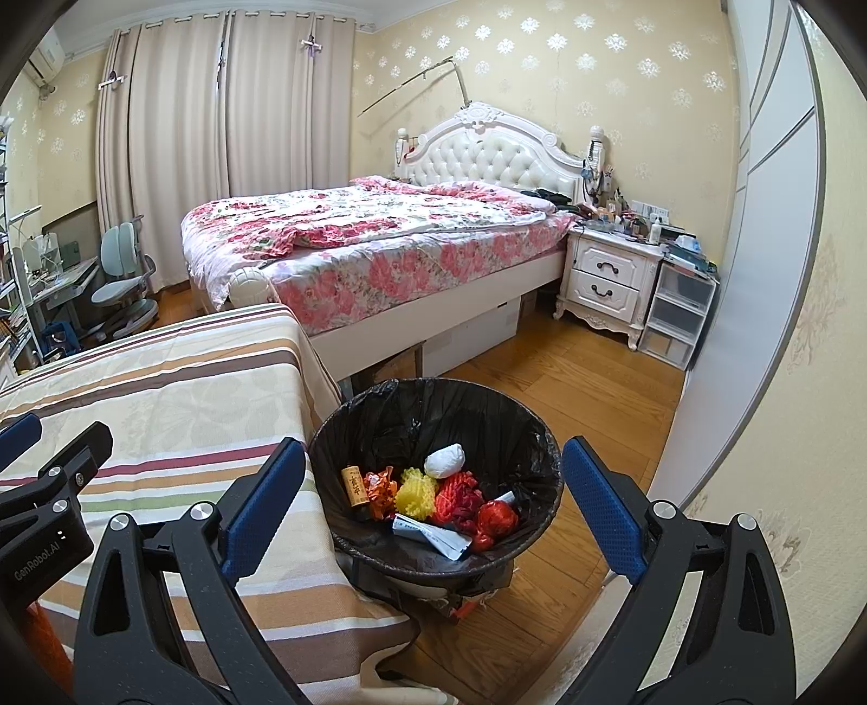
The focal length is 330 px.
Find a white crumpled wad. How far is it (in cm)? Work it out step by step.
Position in the image: (445, 461)
Endpoints: (424, 472), (464, 453)
Span in the image = √((464 − 424)² + (472 − 453)²) = 44 px
Physical span ≈ 5.6 cm
Depth = focal length × physical span ÷ span in the image = 330 × 5.6 ÷ 44 = 42.0 cm
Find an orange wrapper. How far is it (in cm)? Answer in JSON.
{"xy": [380, 488], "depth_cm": 37.1}
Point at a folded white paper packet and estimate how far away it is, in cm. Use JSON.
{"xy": [431, 534], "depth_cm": 33.2}
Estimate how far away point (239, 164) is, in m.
2.173
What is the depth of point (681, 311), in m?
1.368
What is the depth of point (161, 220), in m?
1.874
